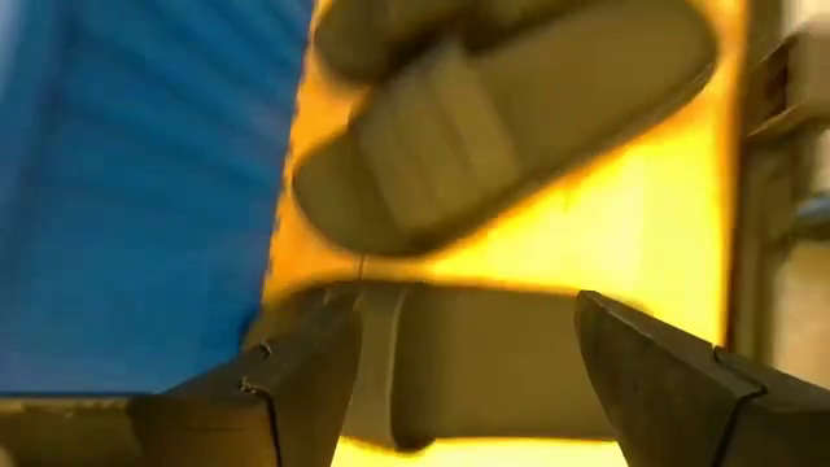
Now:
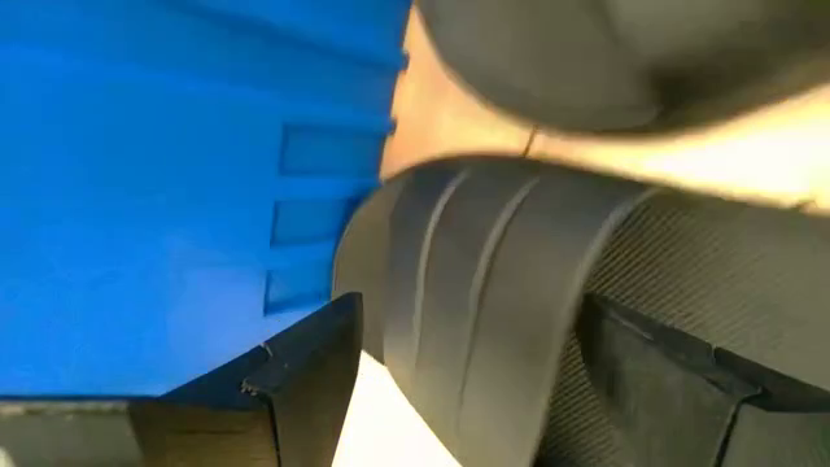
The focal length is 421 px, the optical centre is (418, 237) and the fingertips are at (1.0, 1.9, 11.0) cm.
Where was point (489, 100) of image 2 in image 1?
[334, 244]
